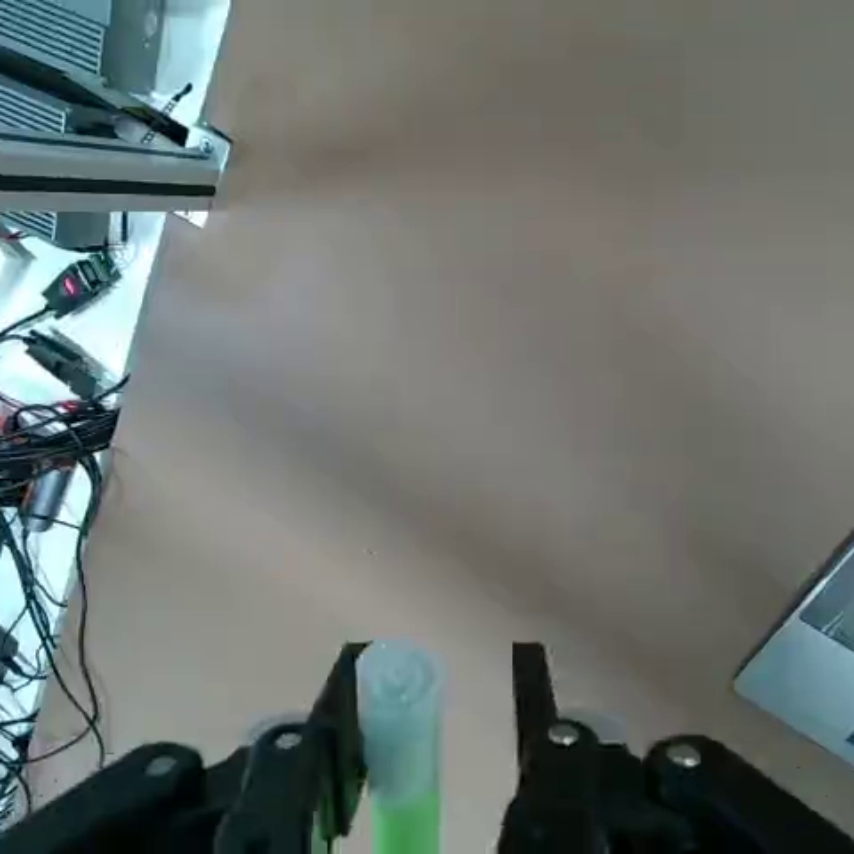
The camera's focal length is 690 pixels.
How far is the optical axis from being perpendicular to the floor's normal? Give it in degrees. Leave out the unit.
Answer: 61
